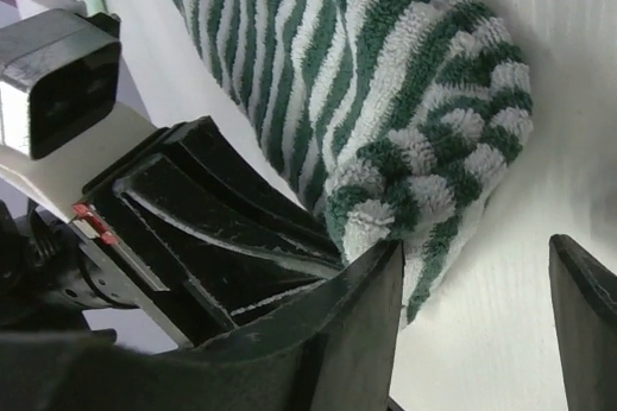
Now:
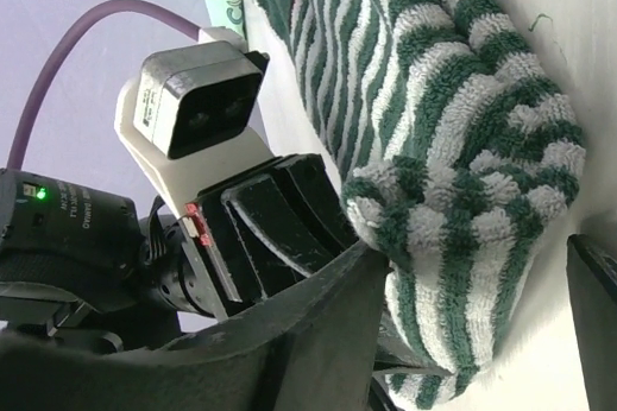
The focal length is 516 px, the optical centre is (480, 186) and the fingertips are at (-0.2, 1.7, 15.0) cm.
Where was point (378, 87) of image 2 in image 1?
[297, 24]
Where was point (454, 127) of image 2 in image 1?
[396, 57]
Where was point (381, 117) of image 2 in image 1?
[303, 55]
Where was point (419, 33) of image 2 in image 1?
out of view
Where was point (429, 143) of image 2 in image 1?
[372, 74]
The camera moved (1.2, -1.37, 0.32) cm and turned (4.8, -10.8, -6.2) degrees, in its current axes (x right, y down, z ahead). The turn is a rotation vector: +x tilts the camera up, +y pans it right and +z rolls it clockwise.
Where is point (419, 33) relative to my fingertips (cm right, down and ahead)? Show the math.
Match in image 1: out of view, so can't triangulate
Estimated depth ≈ 15.0 cm
Right of the camera = (x - centre x) · depth / focal length = (419 - 480) · 15.0 / 516 = -1.8 cm
Down from the camera = (y - centre y) · depth / focal length = (33 - 186) · 15.0 / 516 = -4.4 cm
Offset = (right, down, depth) - fingertips = (-1.8, -4.4, 15.0) - (-0.2, 1.7, 15.0) = (-1.6, -6.1, 0.0) cm
Between the fingers? no
